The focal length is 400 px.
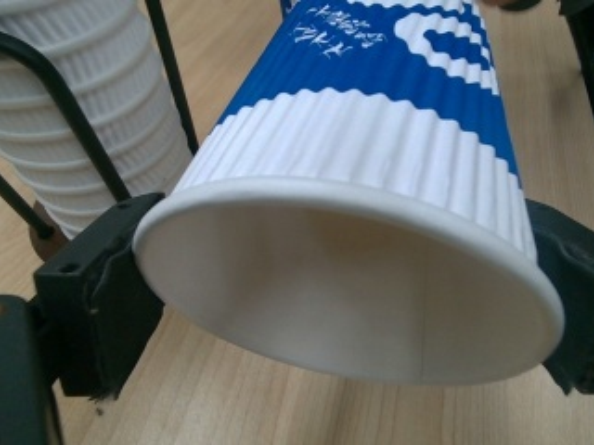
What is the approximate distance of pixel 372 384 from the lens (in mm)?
173

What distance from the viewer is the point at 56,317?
67 millimetres

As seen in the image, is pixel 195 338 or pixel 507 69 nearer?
pixel 195 338

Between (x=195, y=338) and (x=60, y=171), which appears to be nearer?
(x=60, y=171)

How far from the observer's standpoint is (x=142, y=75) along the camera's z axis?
6.38 inches

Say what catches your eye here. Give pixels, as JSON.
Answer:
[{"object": "black wire holder", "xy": [49, 84]}]

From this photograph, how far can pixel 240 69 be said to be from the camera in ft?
1.103

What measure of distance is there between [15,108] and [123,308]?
10.8 centimetres

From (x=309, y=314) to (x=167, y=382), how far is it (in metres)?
0.112

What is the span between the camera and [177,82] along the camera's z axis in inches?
8.03

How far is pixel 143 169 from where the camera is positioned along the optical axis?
0.182 metres

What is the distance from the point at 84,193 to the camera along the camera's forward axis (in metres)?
0.175

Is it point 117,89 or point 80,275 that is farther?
point 117,89

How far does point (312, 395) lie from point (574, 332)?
125 mm

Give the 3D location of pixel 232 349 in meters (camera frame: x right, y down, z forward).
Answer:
(-0.029, 0.059, 0.186)

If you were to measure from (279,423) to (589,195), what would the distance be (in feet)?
0.717

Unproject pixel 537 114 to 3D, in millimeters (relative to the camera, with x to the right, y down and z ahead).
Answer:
(173, -78, 285)

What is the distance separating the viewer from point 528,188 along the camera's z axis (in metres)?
0.241
